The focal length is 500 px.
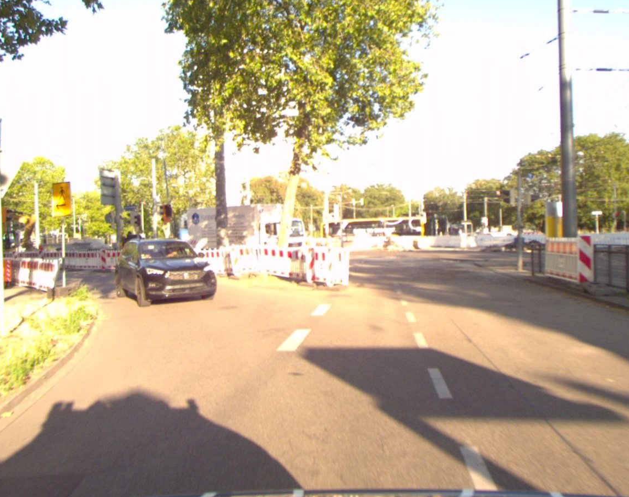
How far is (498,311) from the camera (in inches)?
379

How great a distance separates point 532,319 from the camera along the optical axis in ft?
28.9

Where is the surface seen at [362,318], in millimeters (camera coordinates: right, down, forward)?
(898, 1328, 9536)

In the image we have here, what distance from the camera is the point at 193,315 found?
35.9ft

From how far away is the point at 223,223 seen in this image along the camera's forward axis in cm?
2758

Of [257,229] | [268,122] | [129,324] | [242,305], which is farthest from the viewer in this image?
[257,229]

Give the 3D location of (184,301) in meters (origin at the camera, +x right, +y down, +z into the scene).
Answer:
(-3.51, 1.43, 13.39)

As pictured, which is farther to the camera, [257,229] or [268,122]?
[257,229]

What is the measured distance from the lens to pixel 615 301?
9696 mm

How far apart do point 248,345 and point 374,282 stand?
914 centimetres

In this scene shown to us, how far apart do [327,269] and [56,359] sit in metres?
7.87

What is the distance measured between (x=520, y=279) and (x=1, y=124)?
19346 mm

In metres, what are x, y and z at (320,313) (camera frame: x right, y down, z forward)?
(0.10, 1.33, 10.19)

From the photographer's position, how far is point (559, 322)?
8529 mm

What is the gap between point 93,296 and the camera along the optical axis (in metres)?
15.8

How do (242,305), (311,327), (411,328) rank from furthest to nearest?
(242,305), (311,327), (411,328)

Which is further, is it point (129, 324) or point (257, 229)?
point (257, 229)

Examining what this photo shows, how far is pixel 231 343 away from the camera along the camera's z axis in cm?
794

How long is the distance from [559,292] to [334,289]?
5478 millimetres

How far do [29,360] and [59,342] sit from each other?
1.75m

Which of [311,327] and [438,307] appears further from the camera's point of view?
[438,307]

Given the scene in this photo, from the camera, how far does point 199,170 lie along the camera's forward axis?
74.1 meters

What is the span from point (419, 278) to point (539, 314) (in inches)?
303
